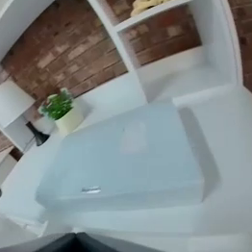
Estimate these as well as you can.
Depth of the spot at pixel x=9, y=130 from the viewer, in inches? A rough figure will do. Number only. 24
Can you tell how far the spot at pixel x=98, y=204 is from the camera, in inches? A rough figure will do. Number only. 9
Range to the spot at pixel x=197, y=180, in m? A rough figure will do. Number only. 0.19
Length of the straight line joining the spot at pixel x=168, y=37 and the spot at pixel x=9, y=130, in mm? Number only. 890
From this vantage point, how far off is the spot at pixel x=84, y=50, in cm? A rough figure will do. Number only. 67
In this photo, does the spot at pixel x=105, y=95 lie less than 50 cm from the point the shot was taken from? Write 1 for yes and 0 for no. 0
